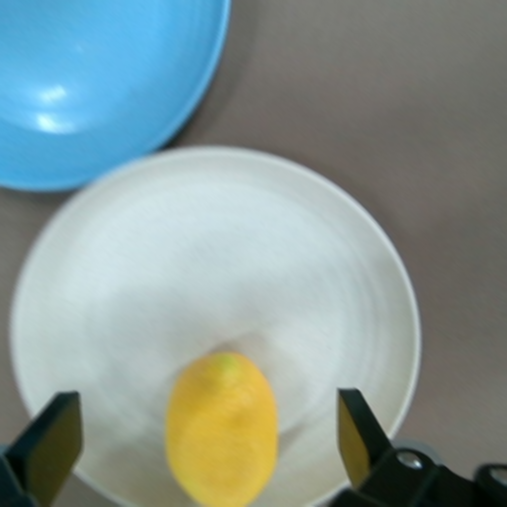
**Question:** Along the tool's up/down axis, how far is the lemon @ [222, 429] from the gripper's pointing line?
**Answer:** down 4 cm

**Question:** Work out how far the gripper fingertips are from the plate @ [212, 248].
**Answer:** 11 cm

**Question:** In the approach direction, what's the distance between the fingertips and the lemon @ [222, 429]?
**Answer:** 5 cm

